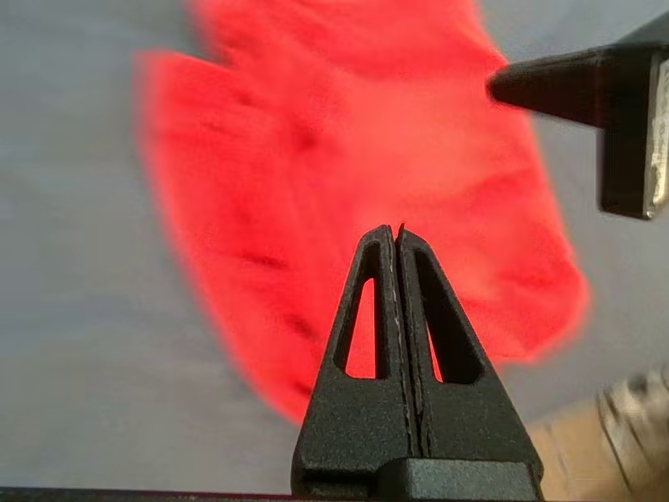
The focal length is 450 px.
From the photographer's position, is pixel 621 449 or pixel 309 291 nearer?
pixel 309 291

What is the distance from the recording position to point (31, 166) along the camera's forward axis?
235mm

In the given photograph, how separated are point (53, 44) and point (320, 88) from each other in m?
0.148

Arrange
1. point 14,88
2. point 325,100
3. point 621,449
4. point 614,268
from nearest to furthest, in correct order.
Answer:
point 14,88, point 325,100, point 614,268, point 621,449

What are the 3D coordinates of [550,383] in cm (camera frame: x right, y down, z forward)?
(19.0, 11.7, 39.0)

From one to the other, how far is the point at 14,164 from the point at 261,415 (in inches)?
7.47

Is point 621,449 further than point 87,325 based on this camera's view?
Yes

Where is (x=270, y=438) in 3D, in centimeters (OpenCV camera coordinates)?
(-4.0, 11.7, 28.3)

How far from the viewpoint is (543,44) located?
39.8 centimetres

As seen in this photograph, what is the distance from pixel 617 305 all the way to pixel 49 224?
1.523 ft

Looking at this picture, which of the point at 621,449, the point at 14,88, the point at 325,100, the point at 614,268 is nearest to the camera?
the point at 14,88

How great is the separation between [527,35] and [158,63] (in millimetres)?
310

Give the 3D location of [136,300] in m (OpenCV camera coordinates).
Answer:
(-0.108, 0.027, 0.251)

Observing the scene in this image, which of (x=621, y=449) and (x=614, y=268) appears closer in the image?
(x=614, y=268)

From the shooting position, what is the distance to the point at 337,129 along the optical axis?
0.982ft

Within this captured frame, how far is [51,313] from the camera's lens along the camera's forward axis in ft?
0.772

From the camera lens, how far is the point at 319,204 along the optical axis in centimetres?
28.7

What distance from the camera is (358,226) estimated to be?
0.293 m

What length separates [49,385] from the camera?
0.232 m

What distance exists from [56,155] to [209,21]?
113 millimetres

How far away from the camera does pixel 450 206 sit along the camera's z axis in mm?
323

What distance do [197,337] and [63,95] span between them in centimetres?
14.7

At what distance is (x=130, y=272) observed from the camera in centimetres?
25.1
